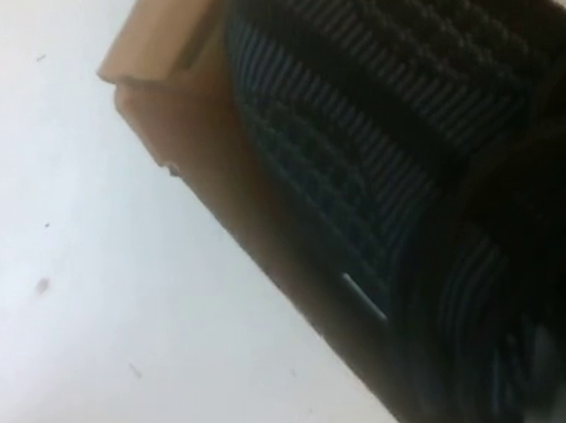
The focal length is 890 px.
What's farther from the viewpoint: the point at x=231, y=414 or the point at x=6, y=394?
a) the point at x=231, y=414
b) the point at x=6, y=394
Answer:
b) the point at x=6, y=394
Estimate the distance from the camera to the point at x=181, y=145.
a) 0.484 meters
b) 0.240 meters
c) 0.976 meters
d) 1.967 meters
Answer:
b) 0.240 meters
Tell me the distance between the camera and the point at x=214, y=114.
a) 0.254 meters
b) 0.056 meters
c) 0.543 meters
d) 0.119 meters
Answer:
a) 0.254 meters
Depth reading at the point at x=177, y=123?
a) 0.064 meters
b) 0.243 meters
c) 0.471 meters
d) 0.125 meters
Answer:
b) 0.243 meters
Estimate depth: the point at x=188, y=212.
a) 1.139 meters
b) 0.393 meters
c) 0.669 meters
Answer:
b) 0.393 meters
